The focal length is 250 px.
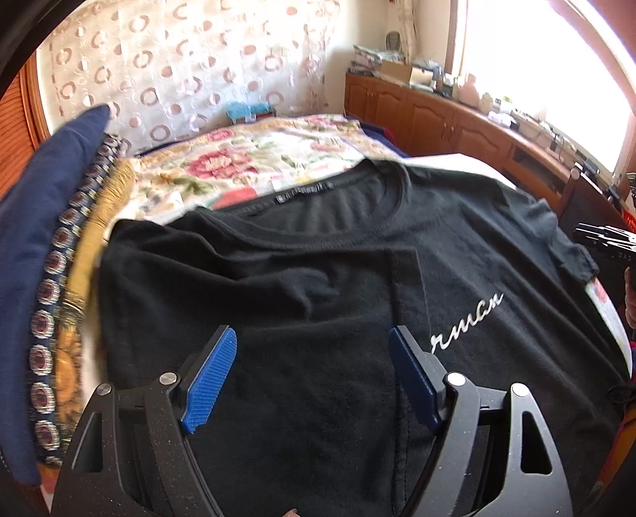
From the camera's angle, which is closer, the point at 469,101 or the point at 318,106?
the point at 469,101

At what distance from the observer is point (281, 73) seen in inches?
55.39

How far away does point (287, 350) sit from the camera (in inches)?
5.16

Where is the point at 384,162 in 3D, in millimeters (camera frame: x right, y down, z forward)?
(85, -123, 260)

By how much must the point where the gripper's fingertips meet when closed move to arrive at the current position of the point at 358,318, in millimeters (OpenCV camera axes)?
(29, -4, 14)

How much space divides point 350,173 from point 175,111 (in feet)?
5.857

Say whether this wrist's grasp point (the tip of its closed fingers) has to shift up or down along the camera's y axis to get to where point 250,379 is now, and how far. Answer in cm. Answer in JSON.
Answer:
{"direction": "down", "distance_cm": 2.5}

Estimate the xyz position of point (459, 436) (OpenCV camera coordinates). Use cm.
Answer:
(3.9, 4.5, 4.5)

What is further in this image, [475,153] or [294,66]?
[294,66]

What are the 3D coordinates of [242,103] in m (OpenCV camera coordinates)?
(-0.505, -1.205, 1.456)

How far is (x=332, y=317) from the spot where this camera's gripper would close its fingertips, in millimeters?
20

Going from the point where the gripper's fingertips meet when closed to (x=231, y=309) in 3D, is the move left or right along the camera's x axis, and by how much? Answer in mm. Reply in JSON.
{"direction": "left", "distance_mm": 48}

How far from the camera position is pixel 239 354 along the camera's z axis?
127mm

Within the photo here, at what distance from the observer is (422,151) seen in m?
1.312

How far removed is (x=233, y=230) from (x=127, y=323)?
10.6 centimetres

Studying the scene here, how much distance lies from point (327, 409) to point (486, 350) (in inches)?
4.44

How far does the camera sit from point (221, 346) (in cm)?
9.4

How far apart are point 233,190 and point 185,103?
1345 millimetres

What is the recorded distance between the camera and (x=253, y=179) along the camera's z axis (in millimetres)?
691

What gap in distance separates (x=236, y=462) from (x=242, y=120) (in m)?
1.772

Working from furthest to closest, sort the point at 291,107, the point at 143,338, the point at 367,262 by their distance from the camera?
the point at 291,107, the point at 367,262, the point at 143,338

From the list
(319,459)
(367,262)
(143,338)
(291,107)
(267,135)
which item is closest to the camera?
(319,459)

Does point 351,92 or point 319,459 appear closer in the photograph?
point 319,459

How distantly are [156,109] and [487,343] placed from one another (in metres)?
2.021

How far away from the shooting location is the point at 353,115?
1792 millimetres

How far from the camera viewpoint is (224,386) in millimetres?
114

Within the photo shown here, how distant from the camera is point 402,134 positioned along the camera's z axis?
1.407 m
